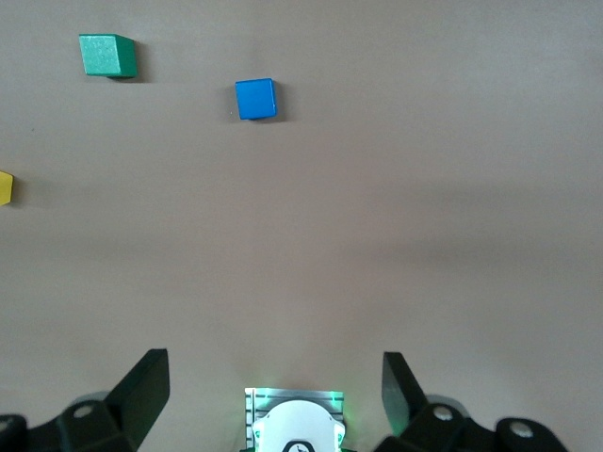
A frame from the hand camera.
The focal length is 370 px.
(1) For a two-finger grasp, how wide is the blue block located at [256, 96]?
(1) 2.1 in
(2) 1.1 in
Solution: 1
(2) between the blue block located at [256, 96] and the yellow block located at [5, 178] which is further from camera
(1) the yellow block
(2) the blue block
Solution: 1
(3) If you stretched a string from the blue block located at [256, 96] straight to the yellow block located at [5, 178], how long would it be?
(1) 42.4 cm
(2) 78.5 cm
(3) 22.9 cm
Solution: 1
